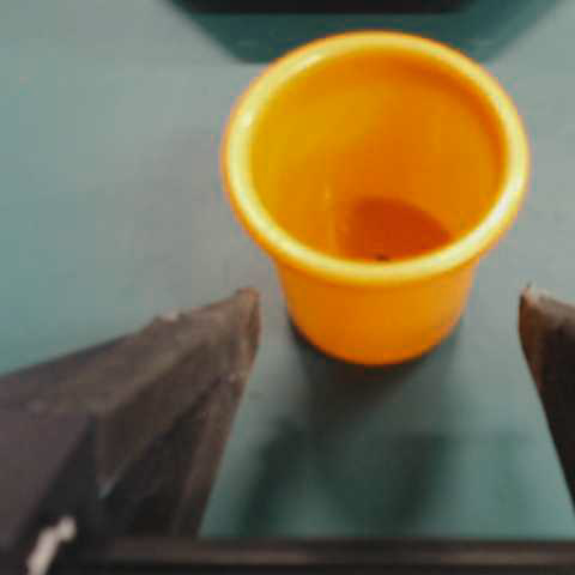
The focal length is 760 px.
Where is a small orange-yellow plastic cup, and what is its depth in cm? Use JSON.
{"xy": [375, 191], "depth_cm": 18.4}
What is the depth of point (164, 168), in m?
0.211
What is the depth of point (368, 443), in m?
0.173
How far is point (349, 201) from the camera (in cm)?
18.6
